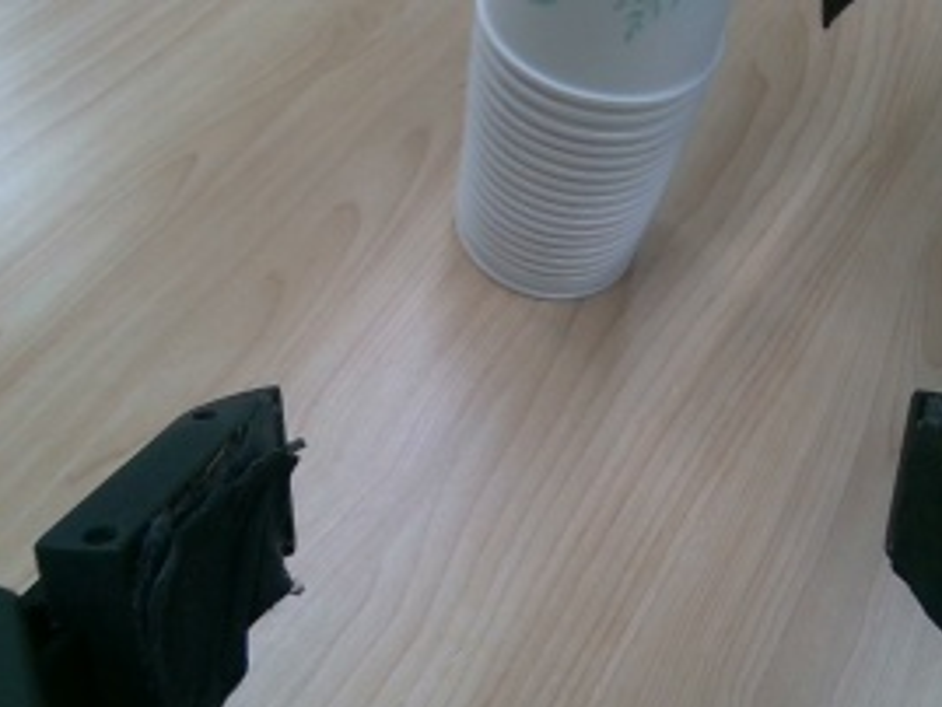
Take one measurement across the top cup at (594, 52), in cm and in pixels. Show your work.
Real size: about 6.0 cm
Edges: (499, 52), (719, 52)
Size in the image = 719 - 499 = 220 px
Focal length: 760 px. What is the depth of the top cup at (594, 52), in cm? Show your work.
Distance = focal length * real size / size in the image = 760 * 6.0 / 220 = 20.7 cm
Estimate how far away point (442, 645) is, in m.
0.229
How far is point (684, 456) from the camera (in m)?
0.266
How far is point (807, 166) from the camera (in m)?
0.331
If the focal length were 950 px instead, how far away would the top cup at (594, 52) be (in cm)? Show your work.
Distance = focal length * real size / size in the image = 950 * 6.0 / 220 = 25.9 cm
